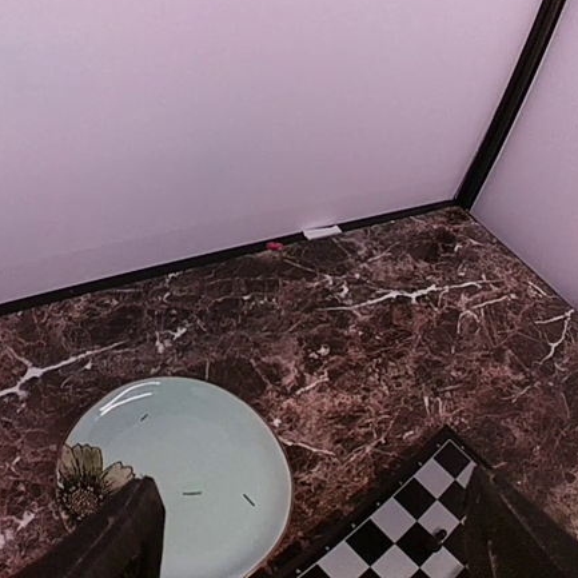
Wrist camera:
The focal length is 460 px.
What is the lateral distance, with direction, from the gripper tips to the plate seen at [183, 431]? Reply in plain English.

Centering the tool tip on the plate seen at [183, 431] calls for a sideways translation of 11.1 cm to the left.

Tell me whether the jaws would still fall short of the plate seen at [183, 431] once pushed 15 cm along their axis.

yes

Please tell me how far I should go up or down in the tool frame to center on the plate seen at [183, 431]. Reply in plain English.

The up/down offset of the plate seen at [183, 431] from the tool axis, in the gripper's frame, is 20.8 cm down.

